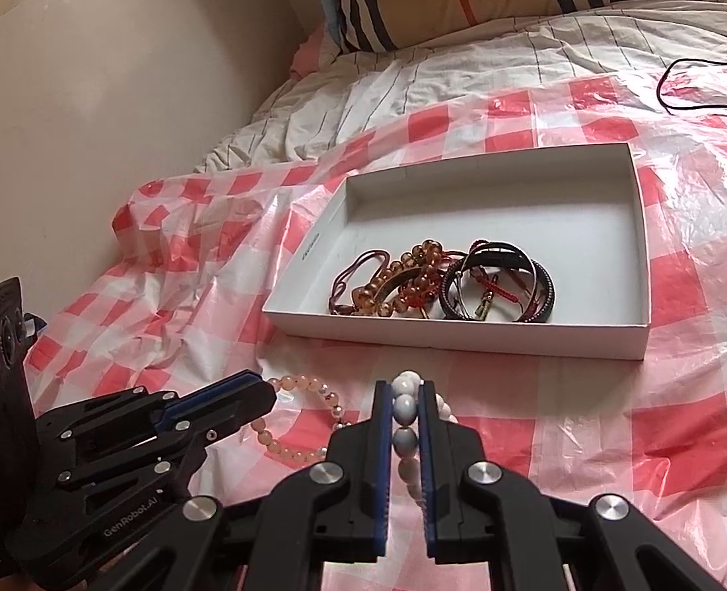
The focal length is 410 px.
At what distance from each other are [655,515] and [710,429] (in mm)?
54

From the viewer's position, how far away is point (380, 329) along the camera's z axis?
0.282 meters

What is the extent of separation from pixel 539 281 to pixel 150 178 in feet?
2.823

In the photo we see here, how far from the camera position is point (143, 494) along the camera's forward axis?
12.0cm

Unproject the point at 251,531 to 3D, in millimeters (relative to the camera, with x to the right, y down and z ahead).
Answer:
(-23, 46, 68)

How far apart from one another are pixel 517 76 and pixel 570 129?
0.742 feet

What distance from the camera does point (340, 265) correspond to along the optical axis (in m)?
0.391

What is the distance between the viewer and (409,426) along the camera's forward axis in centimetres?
11.2

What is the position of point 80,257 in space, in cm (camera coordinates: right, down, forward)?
(-58.7, -7.6, 69.0)

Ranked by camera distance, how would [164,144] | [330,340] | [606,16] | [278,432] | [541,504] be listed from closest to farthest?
[541,504], [278,432], [330,340], [606,16], [164,144]

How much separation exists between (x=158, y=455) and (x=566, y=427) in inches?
8.01

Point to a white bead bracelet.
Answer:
(405, 409)

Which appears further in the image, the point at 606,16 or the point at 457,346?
the point at 606,16

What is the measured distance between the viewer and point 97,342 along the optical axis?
1.571ft

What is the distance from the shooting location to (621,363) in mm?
201

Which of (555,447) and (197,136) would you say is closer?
(555,447)

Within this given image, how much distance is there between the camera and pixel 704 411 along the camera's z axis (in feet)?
0.487

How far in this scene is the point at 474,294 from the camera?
28.7cm
